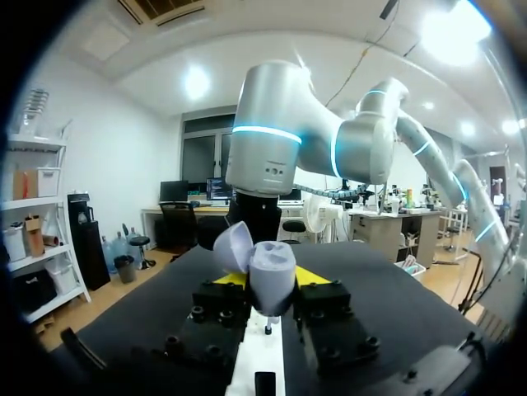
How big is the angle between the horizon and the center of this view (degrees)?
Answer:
3 degrees.
